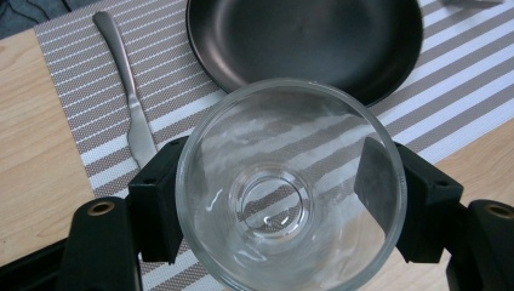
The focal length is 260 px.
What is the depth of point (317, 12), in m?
0.257
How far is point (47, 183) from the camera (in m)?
0.216
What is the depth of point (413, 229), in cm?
7.6
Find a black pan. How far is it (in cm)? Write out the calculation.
Location: (343, 44)
Endpoints: (194, 52), (418, 52)
Span in the image = 418 - 194 = 224 px
Physical span: about 19.2 cm
Distance from the camera = focal length * physical span / span in the image = 260 * 19.2 / 224 = 22.3 cm
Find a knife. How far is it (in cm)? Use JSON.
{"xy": [142, 144], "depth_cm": 22.3}
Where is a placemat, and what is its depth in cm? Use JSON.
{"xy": [452, 102], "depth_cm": 23.8}
